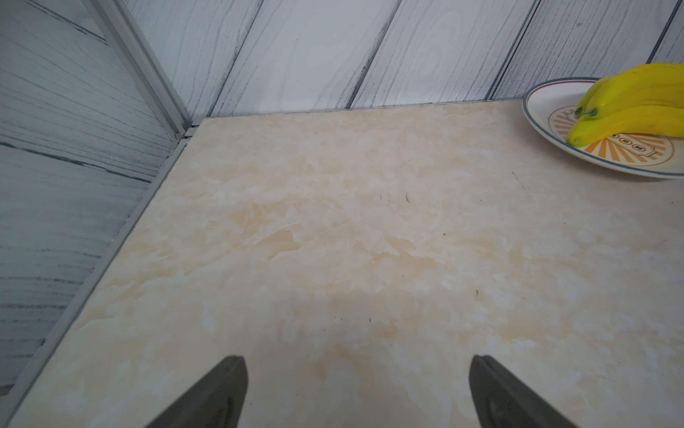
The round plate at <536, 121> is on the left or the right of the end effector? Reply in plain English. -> The round plate at <536, 121> lies to the gripper's right.
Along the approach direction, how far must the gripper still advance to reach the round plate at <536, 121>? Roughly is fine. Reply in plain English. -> Projected onto the approach axis, the distance from the fingertips to the round plate at <536, 121> comes to 25 centimeters.
